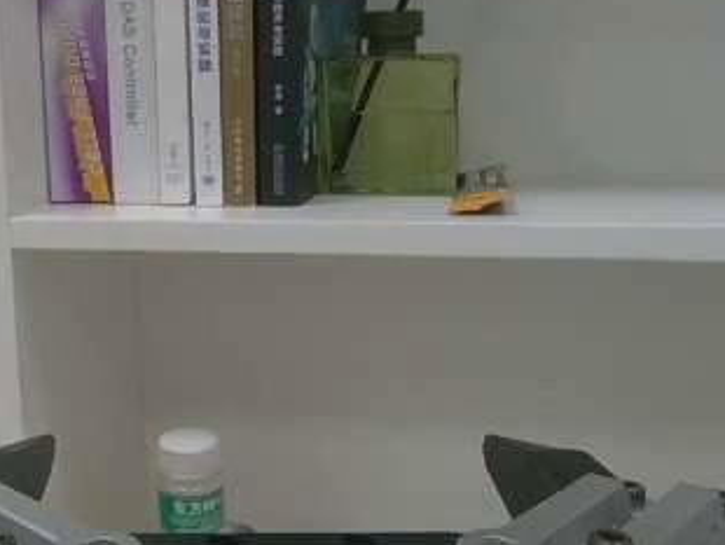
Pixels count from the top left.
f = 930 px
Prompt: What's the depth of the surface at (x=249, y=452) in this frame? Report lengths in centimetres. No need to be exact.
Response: 78 cm

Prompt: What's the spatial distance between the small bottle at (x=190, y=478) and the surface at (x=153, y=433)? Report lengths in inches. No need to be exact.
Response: 10 in

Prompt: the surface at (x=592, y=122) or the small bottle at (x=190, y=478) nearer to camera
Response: the small bottle at (x=190, y=478)

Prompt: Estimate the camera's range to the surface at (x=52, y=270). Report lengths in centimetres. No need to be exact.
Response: 57 cm

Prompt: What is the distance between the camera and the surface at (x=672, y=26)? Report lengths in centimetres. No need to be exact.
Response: 69 cm

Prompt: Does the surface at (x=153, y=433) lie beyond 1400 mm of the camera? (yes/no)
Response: no

